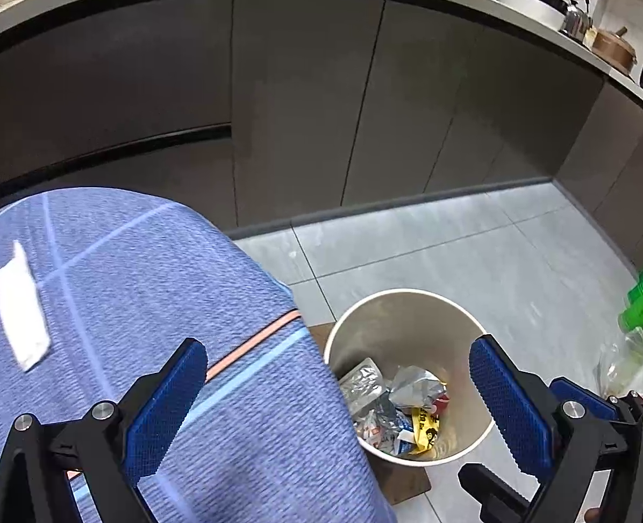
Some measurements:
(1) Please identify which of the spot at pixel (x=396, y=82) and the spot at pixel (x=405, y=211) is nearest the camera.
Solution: the spot at pixel (x=396, y=82)
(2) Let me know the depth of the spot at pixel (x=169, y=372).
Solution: 0.090 m
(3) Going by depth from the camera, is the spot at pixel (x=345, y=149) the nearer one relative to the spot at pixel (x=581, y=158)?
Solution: yes
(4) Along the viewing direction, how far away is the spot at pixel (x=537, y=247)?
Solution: 1.149 m
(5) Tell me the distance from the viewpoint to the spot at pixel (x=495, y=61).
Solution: 0.769 m
